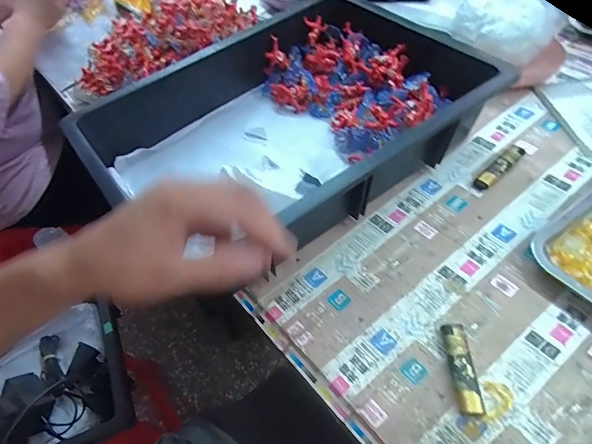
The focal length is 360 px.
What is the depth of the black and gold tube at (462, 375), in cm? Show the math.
Edges: (450, 323), (474, 416)
Real size ≈ 8.6 cm
Apparent size = √((474 - 450)² + (416 - 323)²) = 96 px
Distance from the camera = focal length × real size / apparent size = 360 × 8.6 / 96 = 32.2 cm
